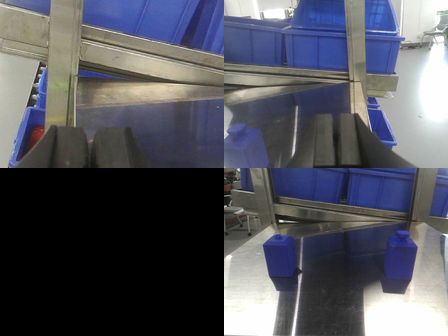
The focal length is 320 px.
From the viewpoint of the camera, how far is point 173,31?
787 millimetres

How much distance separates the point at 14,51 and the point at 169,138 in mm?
382

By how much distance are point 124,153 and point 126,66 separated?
22.63 inches

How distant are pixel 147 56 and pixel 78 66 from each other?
0.143 m

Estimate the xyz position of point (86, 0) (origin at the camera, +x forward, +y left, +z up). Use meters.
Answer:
(0.712, 0.056, 0.187)

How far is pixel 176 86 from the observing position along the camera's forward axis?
0.678 meters

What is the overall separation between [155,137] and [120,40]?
0.940 feet

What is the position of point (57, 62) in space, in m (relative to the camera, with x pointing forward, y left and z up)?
(0.624, 0.106, 0.041)

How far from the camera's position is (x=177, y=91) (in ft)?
2.140

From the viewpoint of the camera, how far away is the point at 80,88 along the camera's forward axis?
0.601m

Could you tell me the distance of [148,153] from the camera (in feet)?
1.354

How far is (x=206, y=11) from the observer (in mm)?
789

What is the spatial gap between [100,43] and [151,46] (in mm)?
119

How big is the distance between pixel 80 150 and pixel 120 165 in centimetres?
1.5

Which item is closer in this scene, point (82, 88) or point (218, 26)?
point (82, 88)

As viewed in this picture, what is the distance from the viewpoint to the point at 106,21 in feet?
2.424

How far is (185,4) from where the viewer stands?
2.520 ft

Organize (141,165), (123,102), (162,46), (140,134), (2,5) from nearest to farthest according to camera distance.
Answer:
1. (141,165)
2. (140,134)
3. (123,102)
4. (2,5)
5. (162,46)

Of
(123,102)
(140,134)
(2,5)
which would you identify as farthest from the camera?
(2,5)

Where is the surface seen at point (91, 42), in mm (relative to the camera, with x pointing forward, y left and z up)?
(645, 42, 84)

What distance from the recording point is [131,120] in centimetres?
49.4

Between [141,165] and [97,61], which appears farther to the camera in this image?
[97,61]

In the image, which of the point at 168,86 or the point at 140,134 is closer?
the point at 140,134
